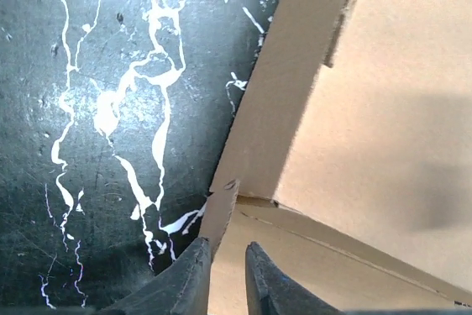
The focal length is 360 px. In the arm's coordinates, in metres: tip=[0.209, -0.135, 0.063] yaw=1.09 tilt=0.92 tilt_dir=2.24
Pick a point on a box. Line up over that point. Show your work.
Box: at (402, 159)
Going straight down, the gripper lands at: (183, 233)
Offset right in the image ≈ 0.088 m
Offset up in the image ≈ 0.039 m
Image right, in the arm's axes = (cos(yaw), sin(yaw)) = (cos(1.09), sin(1.09)) = (0.462, 0.887)
Image up, in the arm's axes = (-sin(yaw), cos(yaw)) = (-0.887, 0.462)
Move = offset right · image right + offset up · image up = 0.088 · (0.462, 0.887) + 0.039 · (-0.887, 0.462) = (0.006, 0.096) m
Target = tip + move = (0.209, -0.135) + (0.006, 0.096) = (0.215, -0.039) m
Length of the move = √(0.006² + 0.096²) = 0.096 m
Lined up before the move (within 0.02 m)? 0.096 ≥ 0.02, so no
